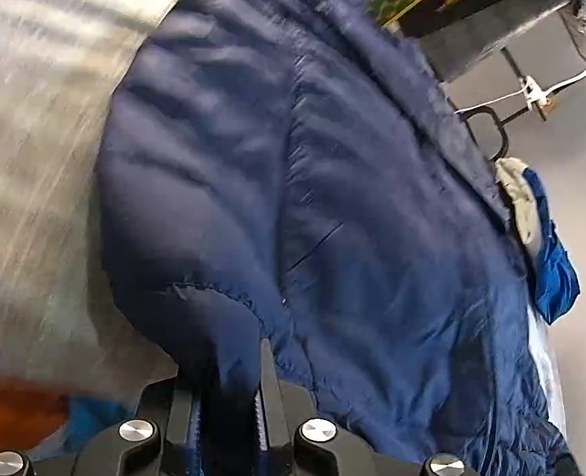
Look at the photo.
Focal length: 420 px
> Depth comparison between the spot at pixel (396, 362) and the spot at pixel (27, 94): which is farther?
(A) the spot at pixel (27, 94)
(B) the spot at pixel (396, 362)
B
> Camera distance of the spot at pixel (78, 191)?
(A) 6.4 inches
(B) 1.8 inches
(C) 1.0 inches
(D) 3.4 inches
A
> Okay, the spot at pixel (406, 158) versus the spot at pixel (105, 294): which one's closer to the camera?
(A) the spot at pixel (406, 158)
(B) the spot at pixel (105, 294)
B
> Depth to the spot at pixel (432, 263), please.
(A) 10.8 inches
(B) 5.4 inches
A
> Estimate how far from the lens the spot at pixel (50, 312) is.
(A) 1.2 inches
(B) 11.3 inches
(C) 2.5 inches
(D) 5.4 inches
D
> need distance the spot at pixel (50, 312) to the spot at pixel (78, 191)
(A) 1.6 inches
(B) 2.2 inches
B
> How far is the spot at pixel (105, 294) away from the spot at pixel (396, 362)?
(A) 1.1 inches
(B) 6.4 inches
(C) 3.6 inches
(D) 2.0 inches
B
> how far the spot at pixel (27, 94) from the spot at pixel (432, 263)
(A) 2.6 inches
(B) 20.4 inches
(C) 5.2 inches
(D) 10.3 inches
D
